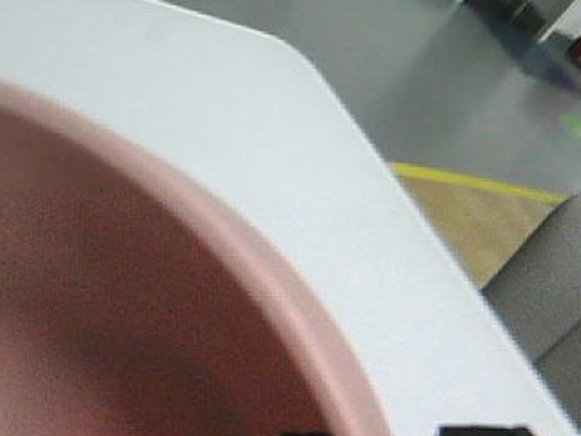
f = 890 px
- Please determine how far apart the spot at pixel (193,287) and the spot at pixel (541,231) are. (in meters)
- Approximately 1.014 meters
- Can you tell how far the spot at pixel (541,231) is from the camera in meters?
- Approximately 1.095 meters
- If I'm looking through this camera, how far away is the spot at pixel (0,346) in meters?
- Approximately 0.153 meters
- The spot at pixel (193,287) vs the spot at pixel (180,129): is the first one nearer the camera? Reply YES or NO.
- YES
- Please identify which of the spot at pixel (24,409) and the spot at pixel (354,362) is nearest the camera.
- The spot at pixel (354,362)
